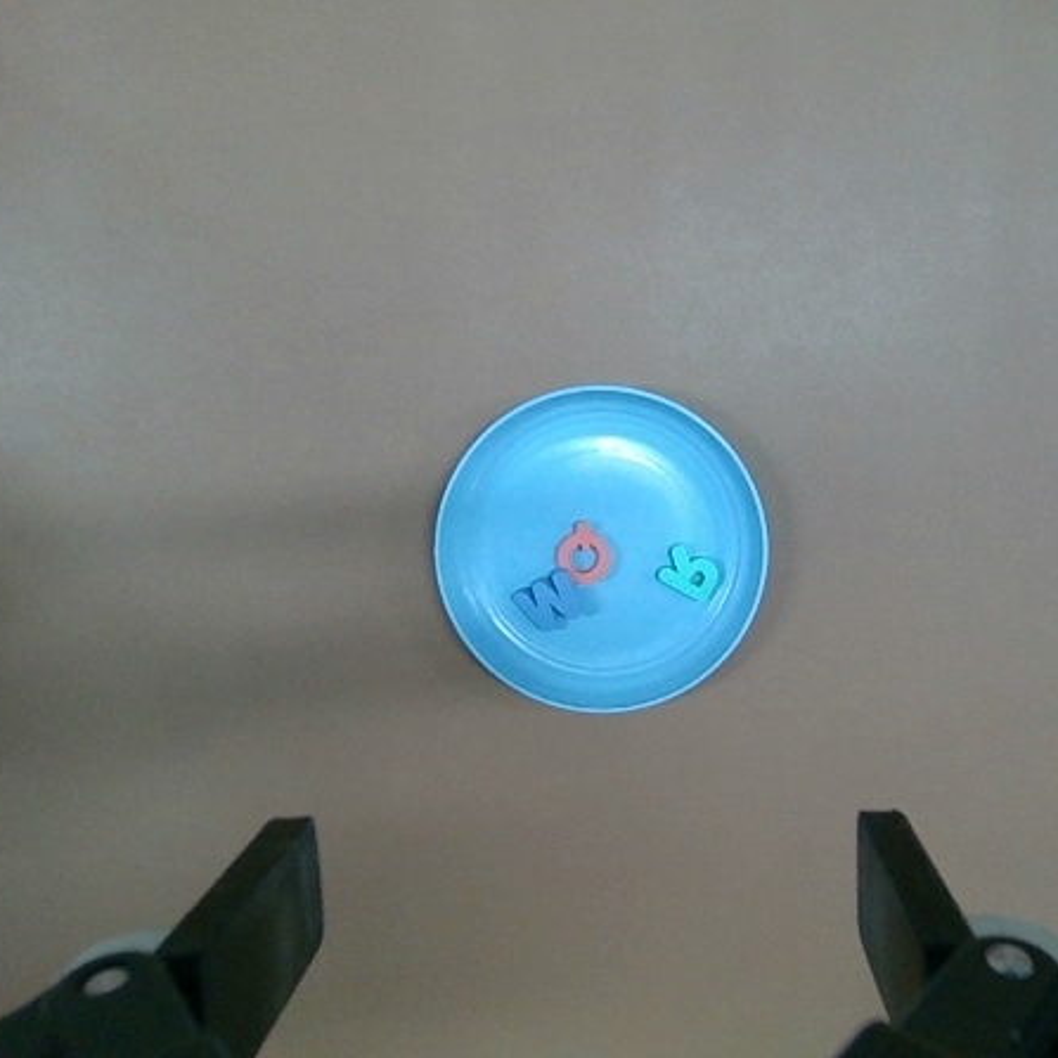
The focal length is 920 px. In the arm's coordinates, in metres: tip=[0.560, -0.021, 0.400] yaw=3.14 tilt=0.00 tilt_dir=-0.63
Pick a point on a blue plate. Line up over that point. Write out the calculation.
Blue plate: at (602, 524)
Going straight down, the gripper lands at: (629, 518)
Gap right in the image ≈ -0.016 m
Gap up in the image ≈ -0.004 m
Image right, in the arm's axes = (cos(yaw), sin(yaw)) = (cos(3.14), sin(3.14)) = (-1.000, 0.002)
Image up, in the arm's axes = (-sin(yaw), cos(yaw)) = (-0.002, -1.000)
Move = gap right × image right + gap up × image up = -0.016 × (-1.000, 0.002) + (-0.004) × (-0.002, -1.000) = (0.016, 0.004) m
New position = tip + move = (0.560, -0.021) + (0.016, 0.004) = (0.576, -0.017) m
Length of the move = √(0.016² + 0.004²) = 0.016 m
Lined up already (within 0.02 m)? 0.016 < 0.02, so yes
